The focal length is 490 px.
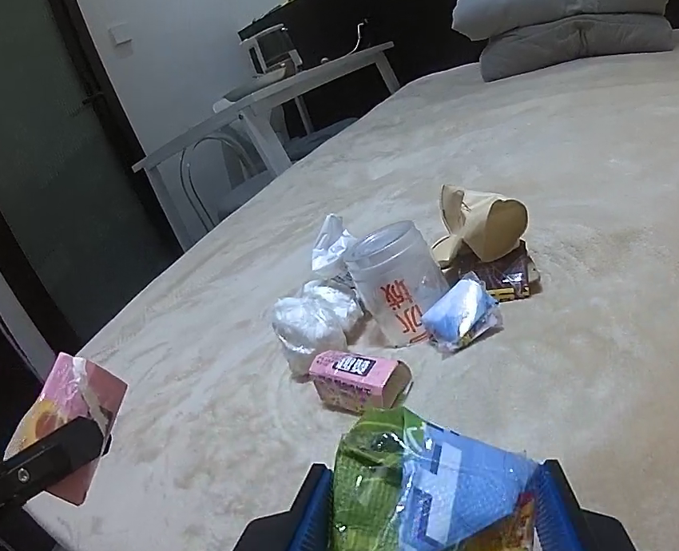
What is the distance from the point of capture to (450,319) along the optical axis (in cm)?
31.6

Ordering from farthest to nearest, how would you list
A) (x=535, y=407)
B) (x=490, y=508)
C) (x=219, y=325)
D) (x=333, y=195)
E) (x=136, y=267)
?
1. (x=136, y=267)
2. (x=333, y=195)
3. (x=219, y=325)
4. (x=535, y=407)
5. (x=490, y=508)

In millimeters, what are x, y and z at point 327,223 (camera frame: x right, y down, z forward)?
(-10, -44, 416)

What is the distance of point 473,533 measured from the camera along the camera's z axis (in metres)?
0.09

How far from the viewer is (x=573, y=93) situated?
2.698 ft

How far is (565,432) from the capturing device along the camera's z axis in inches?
8.49

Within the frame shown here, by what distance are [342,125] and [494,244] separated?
1816 mm

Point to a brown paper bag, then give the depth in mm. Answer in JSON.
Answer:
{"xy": [483, 218], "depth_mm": 339}

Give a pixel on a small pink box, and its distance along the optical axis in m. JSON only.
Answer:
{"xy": [360, 376], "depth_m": 0.294}

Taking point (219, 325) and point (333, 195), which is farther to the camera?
point (333, 195)

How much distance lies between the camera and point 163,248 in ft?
5.83

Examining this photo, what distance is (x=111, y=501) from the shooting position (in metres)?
0.36

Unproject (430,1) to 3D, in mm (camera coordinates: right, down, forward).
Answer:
(314, -1152, 1787)

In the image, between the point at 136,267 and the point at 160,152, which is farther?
the point at 136,267

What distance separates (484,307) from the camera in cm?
31.3

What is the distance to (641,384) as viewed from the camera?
215 millimetres

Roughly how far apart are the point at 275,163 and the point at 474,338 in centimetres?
112.6

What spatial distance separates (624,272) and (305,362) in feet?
0.78

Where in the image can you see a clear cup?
[397,285]

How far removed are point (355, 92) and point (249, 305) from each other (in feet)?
5.92
